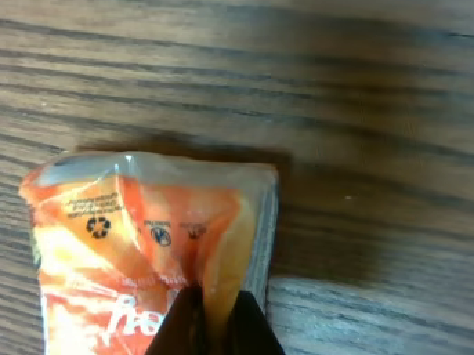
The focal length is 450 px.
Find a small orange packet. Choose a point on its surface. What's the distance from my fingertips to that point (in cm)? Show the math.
Where the fingertips would meet: pixel (221, 313), depth: about 9.5 cm
Small orange packet: pixel (154, 224), depth: about 9.6 cm
Forward = object depth - fingertip depth = 9.6 - 9.5 = 0.1 cm
Right of the fingertips: about -1.4 cm
Down from the fingertips: about -1.9 cm
Total distance = sqrt(forward^2 + right^2 + down^2) = sqrt(0.1^2 + (-1.4)^2 + (-1.9)^2) = 2.4 cm
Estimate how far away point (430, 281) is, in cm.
9.7
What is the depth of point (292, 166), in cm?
10.0
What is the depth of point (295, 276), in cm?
10.6
